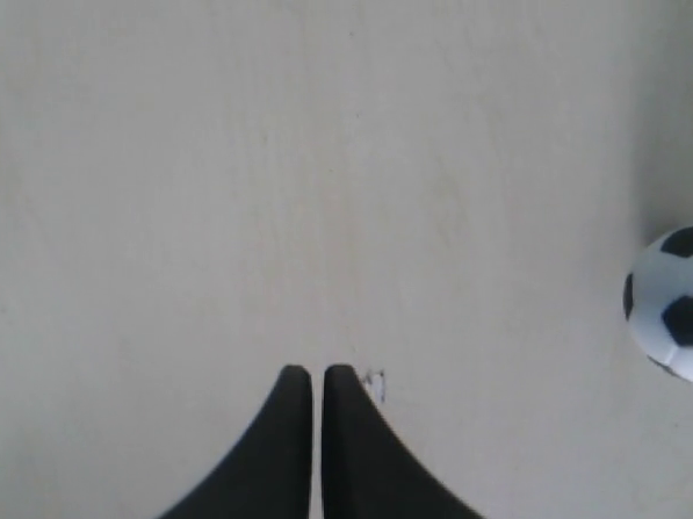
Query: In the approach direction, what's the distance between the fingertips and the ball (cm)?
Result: Approx. 0.6 centimeters.
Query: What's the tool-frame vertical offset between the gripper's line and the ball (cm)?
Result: Jog 2.4 centimeters up.
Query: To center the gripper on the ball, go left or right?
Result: Going by the photo, right.
